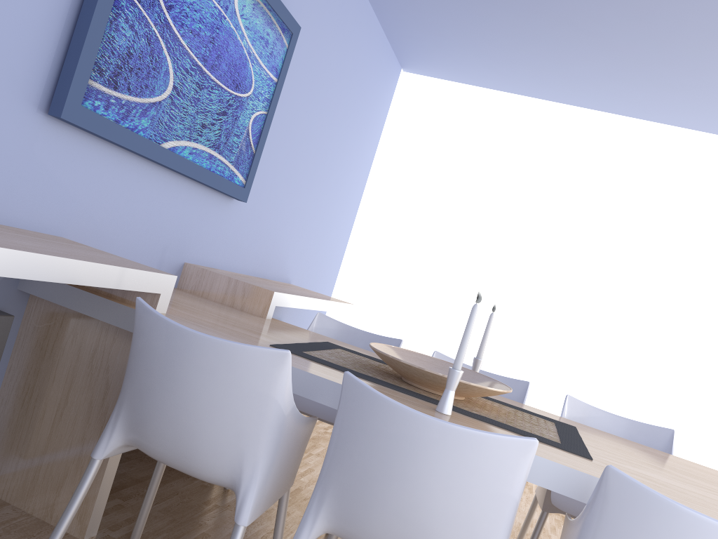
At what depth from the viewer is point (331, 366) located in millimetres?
1887

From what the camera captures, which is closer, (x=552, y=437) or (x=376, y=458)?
(x=376, y=458)

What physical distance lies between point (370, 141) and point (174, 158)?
98.8 inches

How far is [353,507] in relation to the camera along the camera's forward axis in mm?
1372

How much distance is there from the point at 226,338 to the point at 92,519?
702mm

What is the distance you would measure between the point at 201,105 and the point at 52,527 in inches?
62.2

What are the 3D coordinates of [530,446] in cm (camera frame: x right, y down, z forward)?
(35, 36, 127)

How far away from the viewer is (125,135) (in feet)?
6.93

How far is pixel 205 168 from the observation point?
2.63 m

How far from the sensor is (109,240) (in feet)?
7.54

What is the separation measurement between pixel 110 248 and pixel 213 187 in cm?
57

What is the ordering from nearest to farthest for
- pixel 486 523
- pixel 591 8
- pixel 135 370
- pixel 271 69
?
pixel 486 523 < pixel 135 370 < pixel 271 69 < pixel 591 8

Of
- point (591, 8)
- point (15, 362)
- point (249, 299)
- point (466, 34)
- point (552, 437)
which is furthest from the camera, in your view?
point (466, 34)

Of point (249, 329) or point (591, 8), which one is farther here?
point (591, 8)

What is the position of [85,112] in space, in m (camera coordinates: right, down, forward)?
(-0.84, -0.48, 1.92)

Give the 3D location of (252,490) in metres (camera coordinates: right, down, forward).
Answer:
(-0.25, 0.52, 1.47)

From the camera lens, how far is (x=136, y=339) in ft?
5.08

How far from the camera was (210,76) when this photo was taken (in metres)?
2.47

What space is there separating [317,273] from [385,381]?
8.44 feet

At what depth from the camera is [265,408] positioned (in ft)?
4.79

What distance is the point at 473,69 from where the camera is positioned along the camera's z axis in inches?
178

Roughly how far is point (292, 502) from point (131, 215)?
1369mm

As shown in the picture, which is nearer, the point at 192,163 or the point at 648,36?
the point at 192,163
